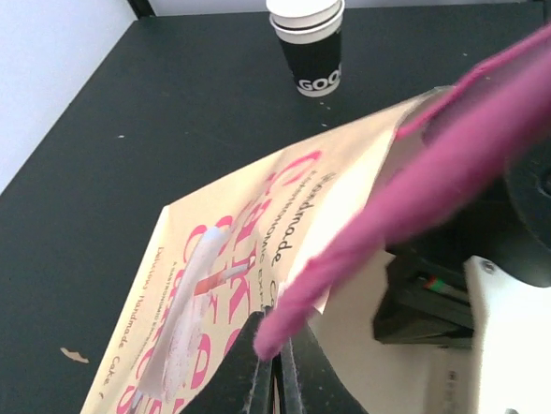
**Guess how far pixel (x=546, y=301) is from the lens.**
Roughly 149 mm from the viewpoint.

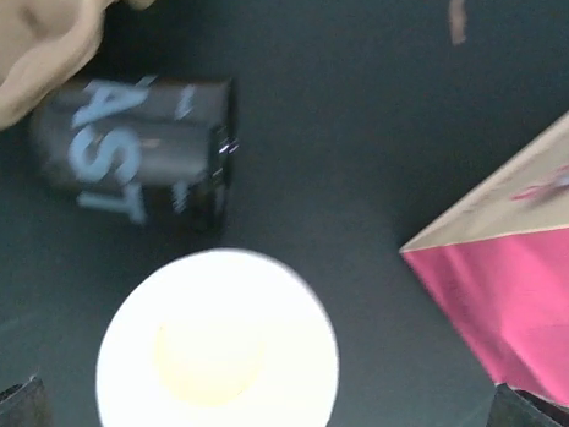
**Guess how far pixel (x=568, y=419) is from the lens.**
Roughly 75 mm from the viewpoint.

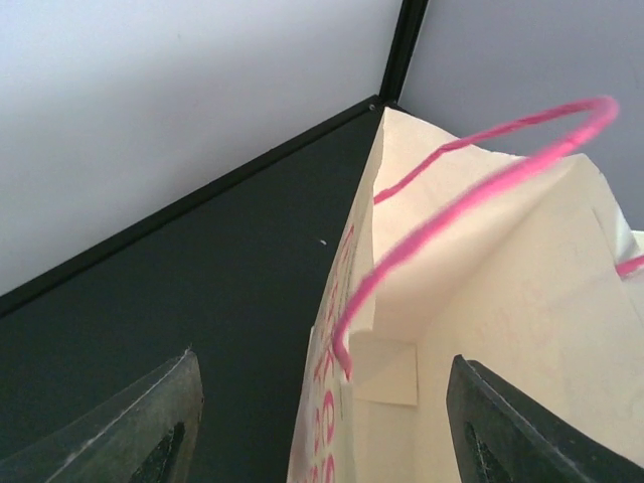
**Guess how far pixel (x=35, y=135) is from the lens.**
Roughly 341 mm from the viewpoint.

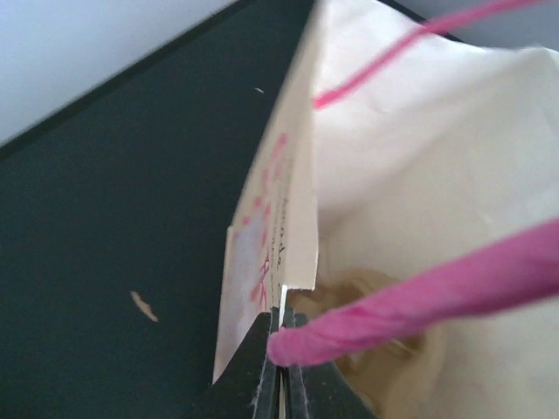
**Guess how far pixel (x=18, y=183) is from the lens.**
Roughly 401 mm from the viewpoint.

